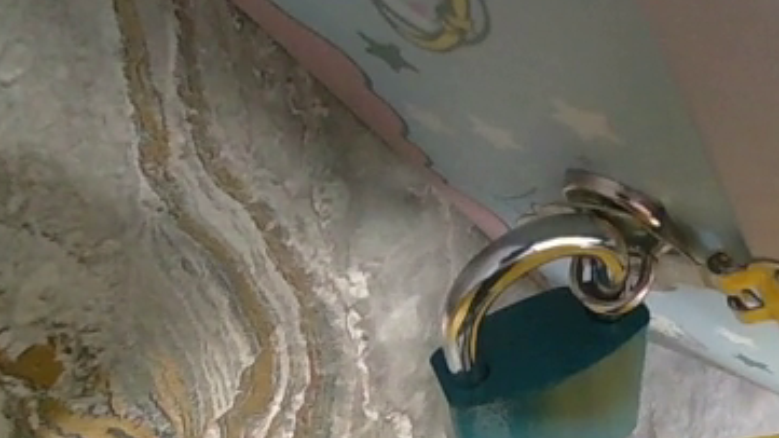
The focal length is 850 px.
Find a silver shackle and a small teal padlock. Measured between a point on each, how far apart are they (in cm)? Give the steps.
Silver shackle: at (568, 236), depth ≈ 8.7 cm
Small teal padlock: at (540, 376), depth ≈ 9.5 cm
Gap in the image plane ≈ 1.6 cm
Depth gap = 9.5 − 8.7 = 0.8 cm
Total distance = √(gap in the image plane² + depth gap²) = √(1.6² + 0.8²) = 1.8 cm
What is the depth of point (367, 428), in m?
0.137
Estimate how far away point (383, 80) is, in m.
0.096
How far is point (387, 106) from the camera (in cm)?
10.5
